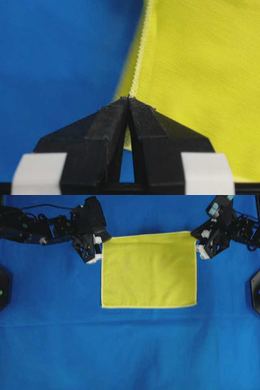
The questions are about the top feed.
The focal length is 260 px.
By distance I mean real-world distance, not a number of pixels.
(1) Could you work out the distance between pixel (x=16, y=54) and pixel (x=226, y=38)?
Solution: approximately 17.6 centimeters
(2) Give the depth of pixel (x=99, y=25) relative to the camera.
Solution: approximately 22.5 centimeters
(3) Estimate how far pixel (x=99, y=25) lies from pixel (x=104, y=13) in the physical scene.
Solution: approximately 1.3 centimeters
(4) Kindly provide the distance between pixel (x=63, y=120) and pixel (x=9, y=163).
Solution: approximately 5.2 centimeters
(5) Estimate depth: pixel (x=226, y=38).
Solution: approximately 19.8 centimeters
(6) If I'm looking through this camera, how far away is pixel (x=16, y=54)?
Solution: approximately 22.7 centimeters
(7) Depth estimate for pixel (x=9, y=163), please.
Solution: approximately 19.6 centimeters
